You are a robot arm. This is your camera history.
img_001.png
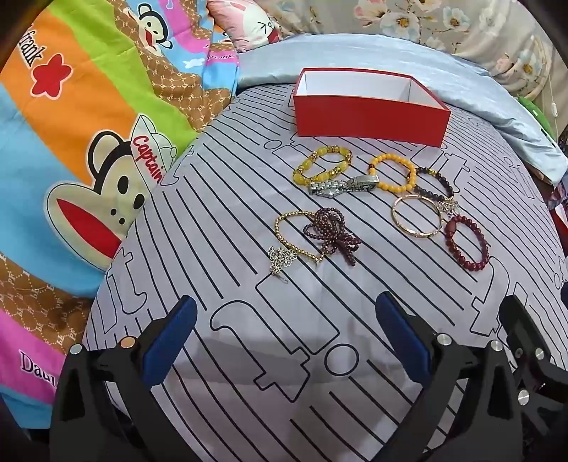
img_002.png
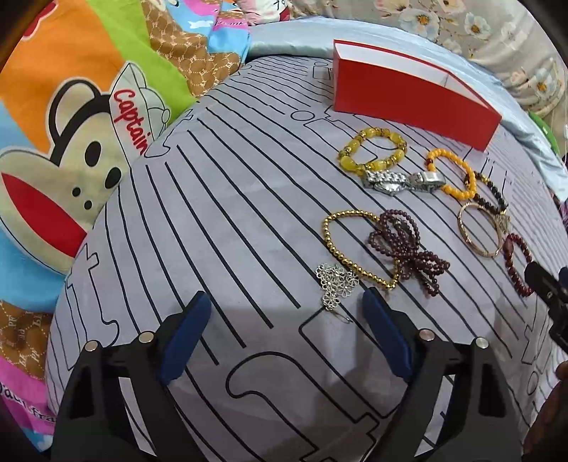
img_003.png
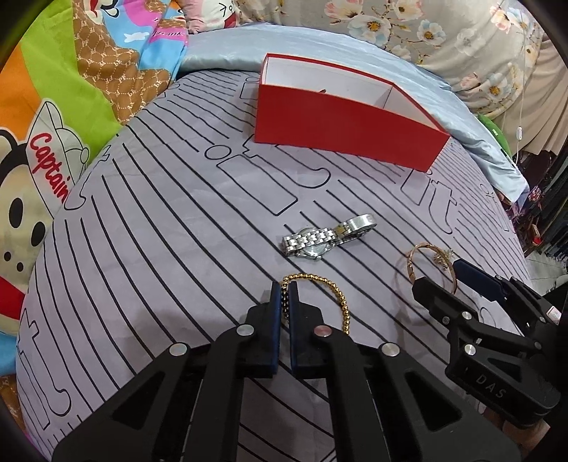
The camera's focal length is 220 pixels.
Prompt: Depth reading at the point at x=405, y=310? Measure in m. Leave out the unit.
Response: 0.140

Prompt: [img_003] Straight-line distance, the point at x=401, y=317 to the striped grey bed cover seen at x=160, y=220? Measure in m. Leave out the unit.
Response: 0.195

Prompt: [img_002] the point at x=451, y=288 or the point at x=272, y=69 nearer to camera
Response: point at x=451, y=288

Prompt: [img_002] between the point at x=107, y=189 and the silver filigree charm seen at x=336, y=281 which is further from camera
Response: point at x=107, y=189

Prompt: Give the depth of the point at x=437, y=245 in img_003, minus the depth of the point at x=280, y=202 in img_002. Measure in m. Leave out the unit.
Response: 0.026

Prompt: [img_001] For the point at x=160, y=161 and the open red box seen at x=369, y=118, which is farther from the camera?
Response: point at x=160, y=161

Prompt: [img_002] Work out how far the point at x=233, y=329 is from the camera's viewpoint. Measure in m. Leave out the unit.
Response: 0.109

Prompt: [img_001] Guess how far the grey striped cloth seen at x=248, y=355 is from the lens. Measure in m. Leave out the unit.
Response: 0.148

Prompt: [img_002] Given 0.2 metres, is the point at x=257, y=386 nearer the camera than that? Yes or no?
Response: yes

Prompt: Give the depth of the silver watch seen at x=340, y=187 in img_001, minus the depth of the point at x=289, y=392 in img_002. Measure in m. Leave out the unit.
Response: 0.138

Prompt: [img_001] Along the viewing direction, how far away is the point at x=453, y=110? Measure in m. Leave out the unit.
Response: 0.332

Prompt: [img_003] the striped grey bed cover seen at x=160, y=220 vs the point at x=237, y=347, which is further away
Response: striped grey bed cover seen at x=160, y=220

